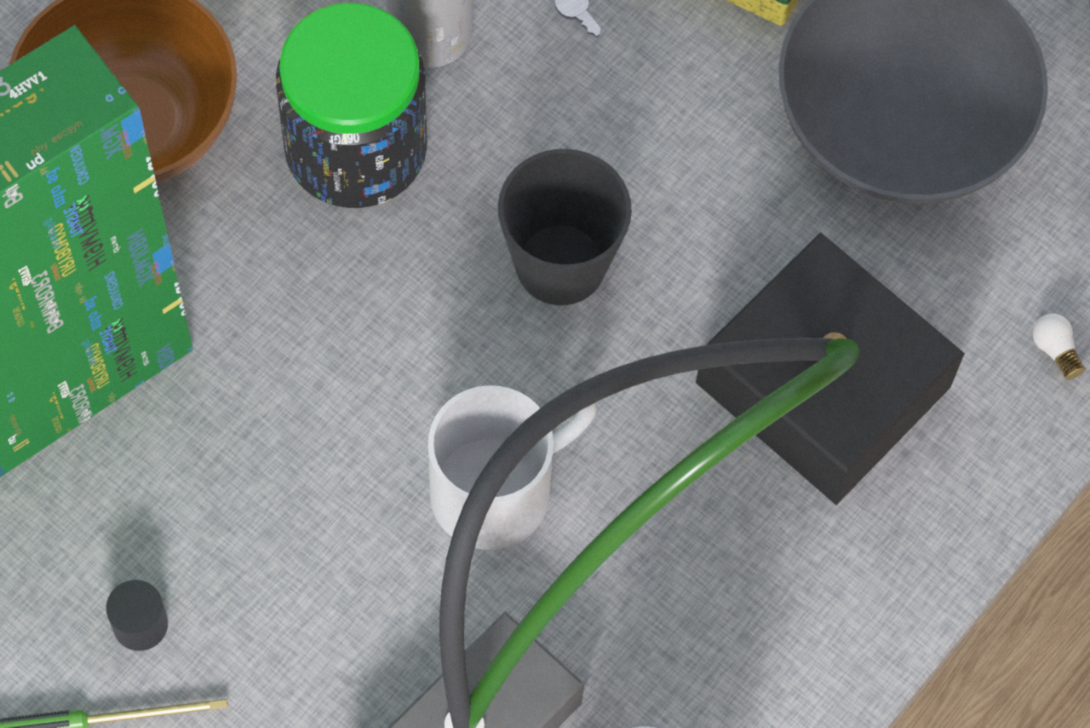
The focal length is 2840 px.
Q1. How wide should I open the fingers to get around the cylinder at (137, 615)? Measure in m. Tell me briefly.
A1. About 0.03 m across.

